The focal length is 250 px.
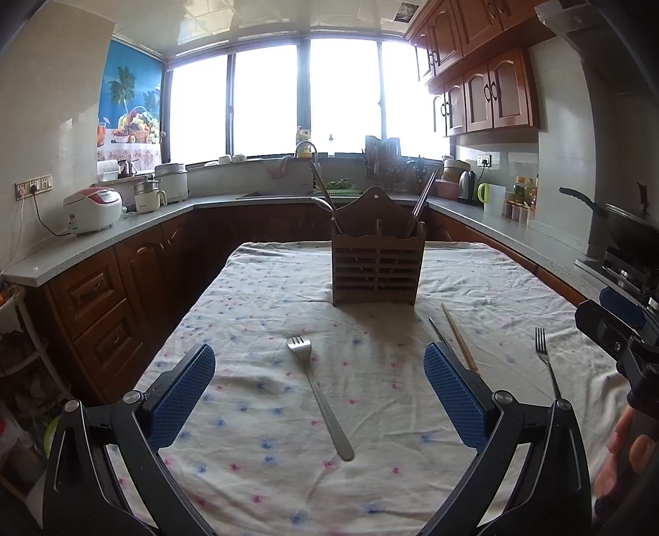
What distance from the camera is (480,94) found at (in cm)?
95.2

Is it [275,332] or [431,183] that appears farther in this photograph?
[431,183]

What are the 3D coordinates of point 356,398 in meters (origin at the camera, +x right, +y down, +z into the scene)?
(0.040, 0.130, 0.235)

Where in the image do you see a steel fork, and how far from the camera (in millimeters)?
(319, 396), 239 millimeters

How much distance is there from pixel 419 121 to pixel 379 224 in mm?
2043

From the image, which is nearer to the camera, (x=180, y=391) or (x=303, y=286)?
(x=180, y=391)

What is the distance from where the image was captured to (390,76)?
1671 mm

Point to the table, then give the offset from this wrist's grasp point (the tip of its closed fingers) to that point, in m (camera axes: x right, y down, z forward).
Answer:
[255,297], offset (-0.106, 0.012, 0.303)

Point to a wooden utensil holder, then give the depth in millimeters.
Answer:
(377, 264), 385 millimeters

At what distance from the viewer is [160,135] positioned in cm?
179.7

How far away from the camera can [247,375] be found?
0.859 ft

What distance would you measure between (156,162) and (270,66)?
133.3 centimetres

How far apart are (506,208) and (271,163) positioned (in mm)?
1628

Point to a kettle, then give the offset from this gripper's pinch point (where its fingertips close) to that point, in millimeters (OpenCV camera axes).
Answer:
[468, 188], offset (961, -560, 1222)

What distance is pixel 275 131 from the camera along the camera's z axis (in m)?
1.921

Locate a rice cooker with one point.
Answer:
(92, 210)

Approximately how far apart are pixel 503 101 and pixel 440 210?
71.7 cm

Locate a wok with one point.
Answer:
[622,227]

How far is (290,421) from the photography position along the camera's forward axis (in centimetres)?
20.8

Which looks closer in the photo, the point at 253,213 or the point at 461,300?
the point at 461,300

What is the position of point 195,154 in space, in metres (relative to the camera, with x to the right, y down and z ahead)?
(-1.121, -1.072, 1.989)

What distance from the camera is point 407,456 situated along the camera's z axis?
166 mm

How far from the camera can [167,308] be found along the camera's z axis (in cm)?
116.7
